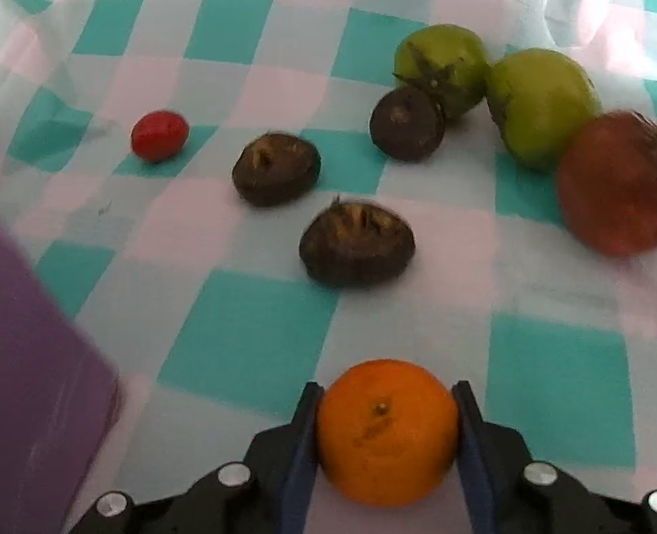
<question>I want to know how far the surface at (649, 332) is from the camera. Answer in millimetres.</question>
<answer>132 mm.</answer>
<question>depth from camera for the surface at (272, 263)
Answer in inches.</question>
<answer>6.8 in.</answer>
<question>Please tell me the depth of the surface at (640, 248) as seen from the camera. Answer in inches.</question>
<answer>5.5 in.</answer>
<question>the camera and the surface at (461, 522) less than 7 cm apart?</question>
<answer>No.</answer>
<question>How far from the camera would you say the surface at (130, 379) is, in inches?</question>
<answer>5.6 in.</answer>
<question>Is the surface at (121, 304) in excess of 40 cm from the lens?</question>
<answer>No.</answer>
